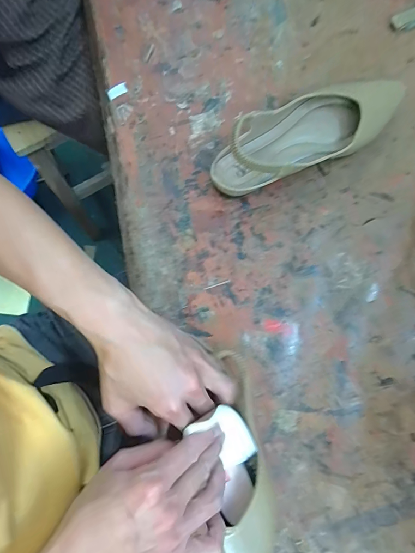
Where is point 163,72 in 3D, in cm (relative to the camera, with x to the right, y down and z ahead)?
(-6.0, -27.5, 46.7)

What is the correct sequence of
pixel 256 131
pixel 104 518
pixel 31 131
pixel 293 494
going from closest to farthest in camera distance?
pixel 104 518 < pixel 293 494 < pixel 256 131 < pixel 31 131

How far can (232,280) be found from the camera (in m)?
0.403

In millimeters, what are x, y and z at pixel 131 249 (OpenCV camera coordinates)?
(-95, -33, 418)

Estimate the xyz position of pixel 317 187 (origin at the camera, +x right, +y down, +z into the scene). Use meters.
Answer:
(0.136, -0.111, 0.429)

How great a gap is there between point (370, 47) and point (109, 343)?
520 mm

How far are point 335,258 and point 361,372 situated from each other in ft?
0.442

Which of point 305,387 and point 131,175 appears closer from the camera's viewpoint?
point 305,387

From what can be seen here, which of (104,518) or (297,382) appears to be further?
(297,382)

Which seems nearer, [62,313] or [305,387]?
[62,313]

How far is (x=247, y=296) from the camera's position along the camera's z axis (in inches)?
15.71

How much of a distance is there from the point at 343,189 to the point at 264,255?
13.1 centimetres

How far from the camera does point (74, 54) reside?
1.751ft

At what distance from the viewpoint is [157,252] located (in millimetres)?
408

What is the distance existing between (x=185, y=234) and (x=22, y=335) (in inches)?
10.14

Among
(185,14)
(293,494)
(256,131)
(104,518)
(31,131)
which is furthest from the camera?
(31,131)

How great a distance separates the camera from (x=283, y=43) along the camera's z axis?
0.481 metres

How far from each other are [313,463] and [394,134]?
1.355 ft

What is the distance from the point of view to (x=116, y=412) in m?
0.294

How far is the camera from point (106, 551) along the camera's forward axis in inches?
9.54

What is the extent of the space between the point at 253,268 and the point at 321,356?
12.7 cm

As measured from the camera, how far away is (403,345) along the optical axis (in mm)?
385

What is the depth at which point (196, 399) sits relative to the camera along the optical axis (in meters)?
0.293
